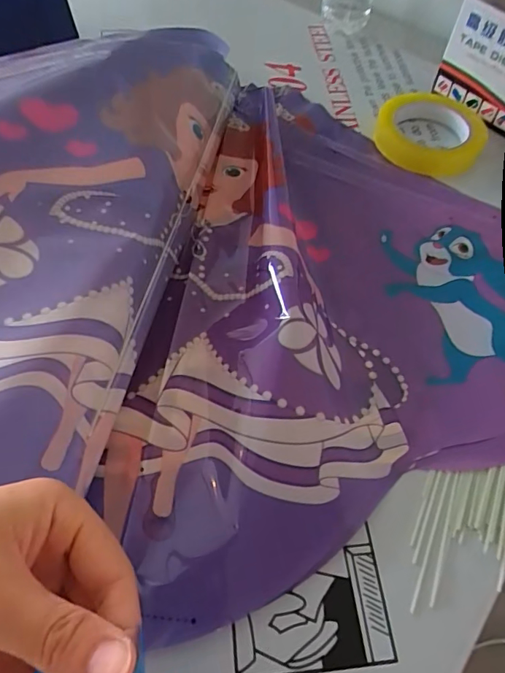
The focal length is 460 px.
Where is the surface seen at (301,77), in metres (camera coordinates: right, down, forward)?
(0.059, -0.317, 0.563)

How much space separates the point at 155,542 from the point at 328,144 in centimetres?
41.1

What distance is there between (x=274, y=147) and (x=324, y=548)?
0.332m

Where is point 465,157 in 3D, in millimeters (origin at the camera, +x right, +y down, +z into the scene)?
(216, -182, 468)

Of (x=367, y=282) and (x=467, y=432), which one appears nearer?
(x=467, y=432)

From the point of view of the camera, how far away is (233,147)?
478 mm

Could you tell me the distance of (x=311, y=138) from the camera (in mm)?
486

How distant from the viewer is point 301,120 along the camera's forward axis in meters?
0.510

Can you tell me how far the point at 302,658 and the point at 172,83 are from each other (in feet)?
1.491

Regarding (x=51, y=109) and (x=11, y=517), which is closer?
(x=11, y=517)

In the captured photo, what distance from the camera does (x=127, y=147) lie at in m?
0.374

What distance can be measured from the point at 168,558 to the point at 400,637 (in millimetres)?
140

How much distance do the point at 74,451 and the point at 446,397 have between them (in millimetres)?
259

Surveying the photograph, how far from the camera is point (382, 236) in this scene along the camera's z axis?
0.425 metres

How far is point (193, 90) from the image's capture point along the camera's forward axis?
0.439 metres

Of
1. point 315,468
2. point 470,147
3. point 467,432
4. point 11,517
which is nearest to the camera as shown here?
point 11,517

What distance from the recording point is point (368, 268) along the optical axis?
40.7 cm

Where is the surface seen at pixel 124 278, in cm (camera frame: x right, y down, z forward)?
(-9.0, -4.1, 32.2)

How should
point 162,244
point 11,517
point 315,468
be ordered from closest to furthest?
point 11,517 → point 315,468 → point 162,244

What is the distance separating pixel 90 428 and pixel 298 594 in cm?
16.0

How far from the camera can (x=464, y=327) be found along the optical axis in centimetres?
37.5

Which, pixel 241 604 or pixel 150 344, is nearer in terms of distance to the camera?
pixel 241 604

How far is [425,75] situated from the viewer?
56.1 cm
